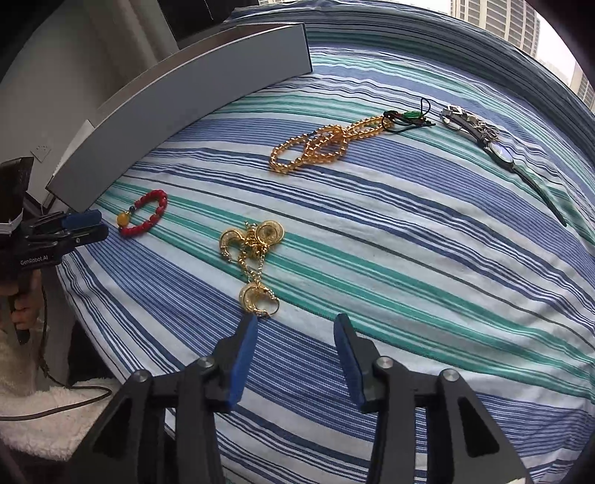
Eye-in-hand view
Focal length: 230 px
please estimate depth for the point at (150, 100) The camera is 218 millimeters from the point at (150, 100).
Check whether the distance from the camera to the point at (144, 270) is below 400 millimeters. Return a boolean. true
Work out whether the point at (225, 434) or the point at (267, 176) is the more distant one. My answer is the point at (267, 176).
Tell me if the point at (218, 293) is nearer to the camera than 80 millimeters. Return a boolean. false
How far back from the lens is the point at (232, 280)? 163 millimeters from the camera.
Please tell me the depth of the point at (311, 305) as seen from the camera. Around 146 millimeters.
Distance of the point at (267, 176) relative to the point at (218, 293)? About 112 millimeters apart.
